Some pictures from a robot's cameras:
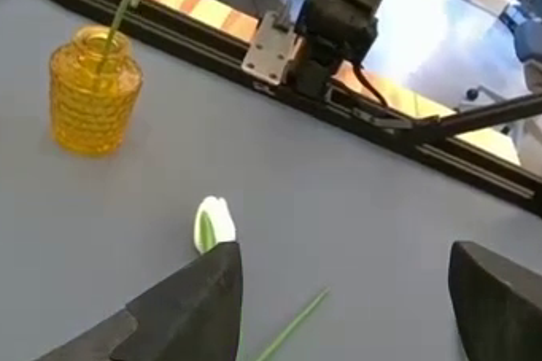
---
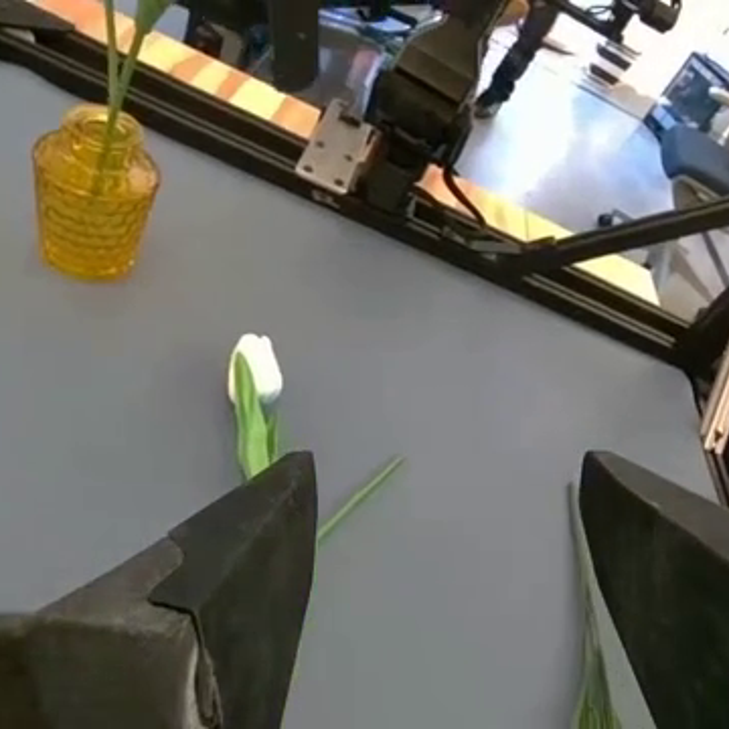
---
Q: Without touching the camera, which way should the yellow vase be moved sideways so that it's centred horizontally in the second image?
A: right
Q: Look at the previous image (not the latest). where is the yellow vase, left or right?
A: left
